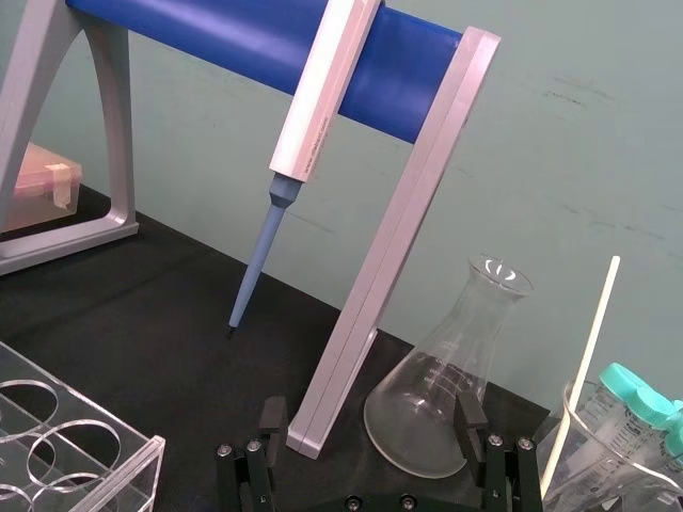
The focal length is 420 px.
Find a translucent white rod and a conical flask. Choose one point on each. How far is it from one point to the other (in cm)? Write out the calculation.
Translucent white rod: at (587, 357), depth ≈ 28.3 cm
Conical flask: at (411, 405), depth ≈ 27.6 cm
Gap in the image plane ≈ 12.5 cm
Depth gap = 28.3 - 27.6 = 0.7 cm
Straight-line distance = √(gap in the image plane² + depth gap²) = √(12.5² + 0.7²) = 12.5 cm
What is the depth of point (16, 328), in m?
0.291
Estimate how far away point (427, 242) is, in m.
0.663
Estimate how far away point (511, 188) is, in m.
0.601
